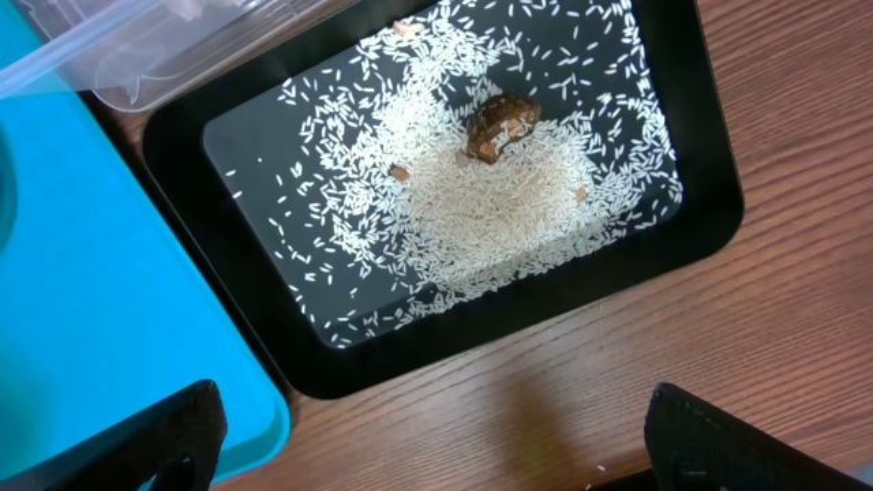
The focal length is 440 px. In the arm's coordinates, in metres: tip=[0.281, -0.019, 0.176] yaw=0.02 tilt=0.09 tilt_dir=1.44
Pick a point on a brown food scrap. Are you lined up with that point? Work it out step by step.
Brown food scrap: pixel (510, 111)
Going straight down, the gripper lands at: (430, 201)
Gap right in the image: about 0.042 m
Gap up in the image: about 0.052 m
Image right, in the arm's axes = (cos(yaw), sin(yaw)) = (cos(0.02), sin(0.02)) = (1.000, 0.020)
Image up, in the arm's axes = (-sin(yaw), cos(yaw)) = (-0.020, 1.000)
Move = gap right * image right + gap up * image up = 0.042 * (1.000, 0.020) + 0.052 * (-0.020, 1.000) = (0.041, 0.053) m
Target = tip + move = (0.281, -0.019) + (0.041, 0.053) = (0.322, 0.034) m
Distance to move = sqrt(0.041^2 + 0.053^2) = 0.067 m
Lined up (within 0.02 m)? 0.067 >= 0.02, so no
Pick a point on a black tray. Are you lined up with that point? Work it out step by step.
Black tray: pixel (329, 373)
Going straight down, the gripper lands at: (430, 201)
Gap right in the image: about -0.066 m
Gap up in the image: about -0.111 m
Image right, in the arm's axes = (cos(yaw), sin(yaw)) = (cos(0.02), sin(0.02)) = (1.000, 0.020)
Image up, in the arm's axes = (-sin(yaw), cos(yaw)) = (-0.020, 1.000)
Move = gap right * image right + gap up * image up = -0.066 * (1.000, 0.020) + (-0.111) * (-0.020, 1.000) = (-0.064, -0.112) m
Target = tip + move = (0.281, -0.019) + (-0.064, -0.112) = (0.217, -0.131) m
Distance to move = sqrt((-0.064)^2 + (-0.112)^2) = 0.129 m
Lined up (within 0.02 m)? 0.129 >= 0.02, so no
